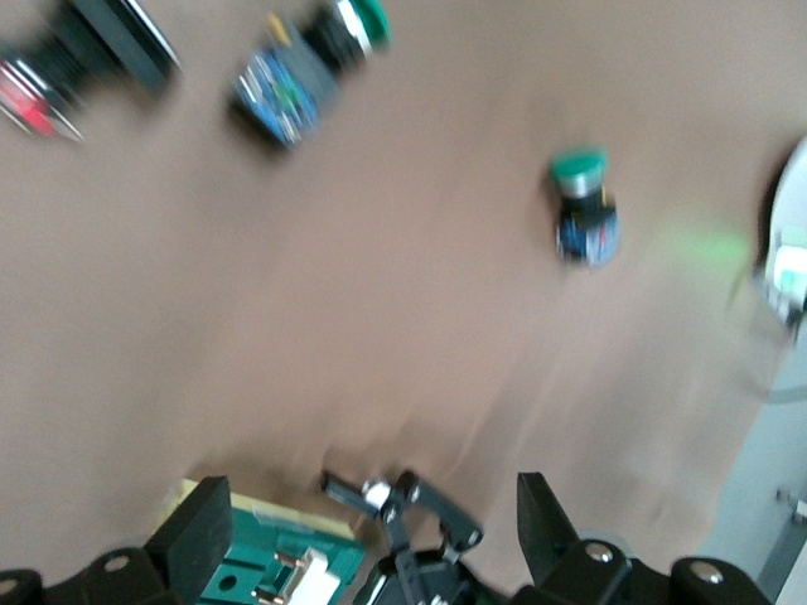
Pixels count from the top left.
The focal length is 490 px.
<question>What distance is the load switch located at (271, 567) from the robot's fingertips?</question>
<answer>0.142 metres</answer>
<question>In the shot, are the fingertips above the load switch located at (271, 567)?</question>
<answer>yes</answer>
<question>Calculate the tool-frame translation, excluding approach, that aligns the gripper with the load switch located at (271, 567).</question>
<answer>left by 0.061 metres, then down by 0.093 metres</answer>
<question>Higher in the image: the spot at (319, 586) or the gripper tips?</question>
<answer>the gripper tips</answer>
